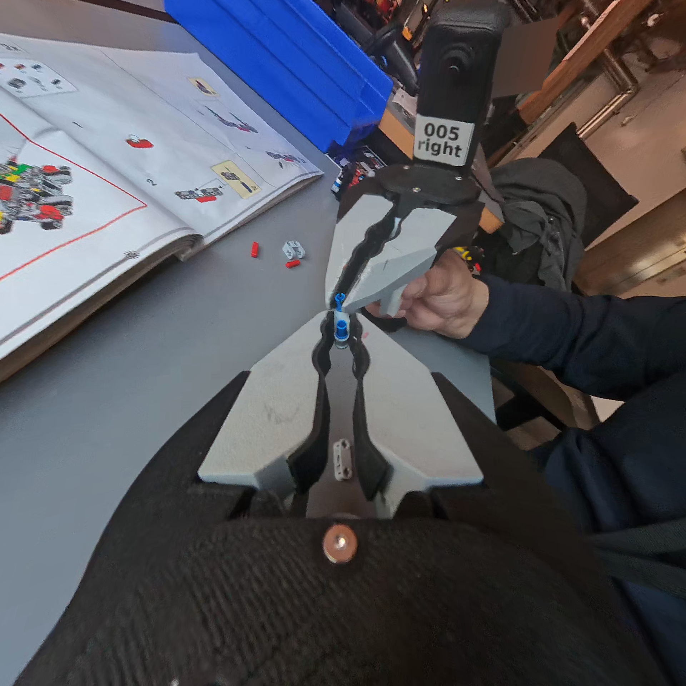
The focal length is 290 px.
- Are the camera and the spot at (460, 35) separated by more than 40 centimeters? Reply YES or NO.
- NO
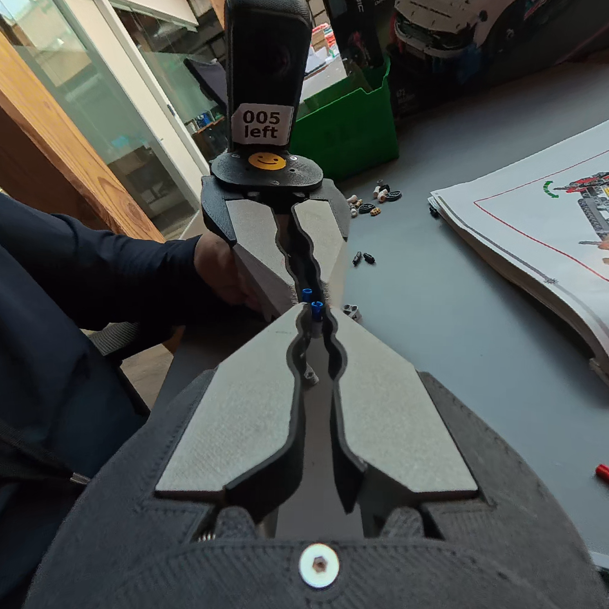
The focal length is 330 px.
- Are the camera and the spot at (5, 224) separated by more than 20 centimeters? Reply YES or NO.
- YES
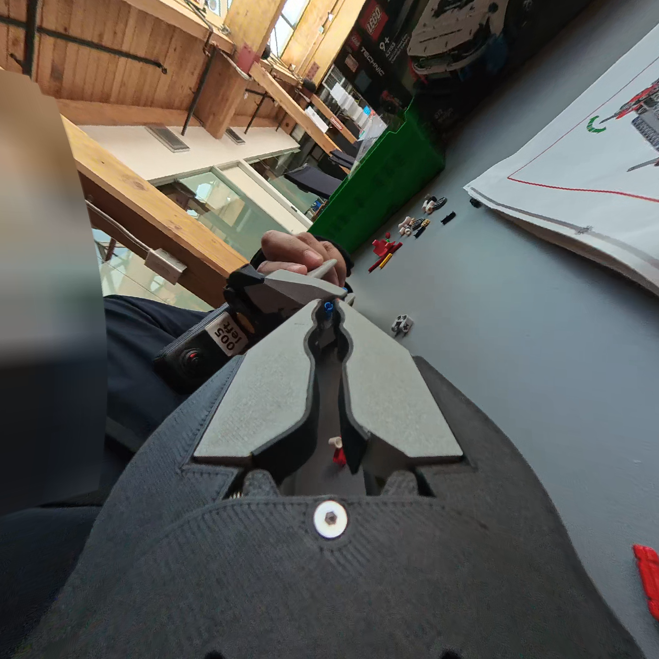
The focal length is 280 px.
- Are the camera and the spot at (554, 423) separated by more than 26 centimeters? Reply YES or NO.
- NO
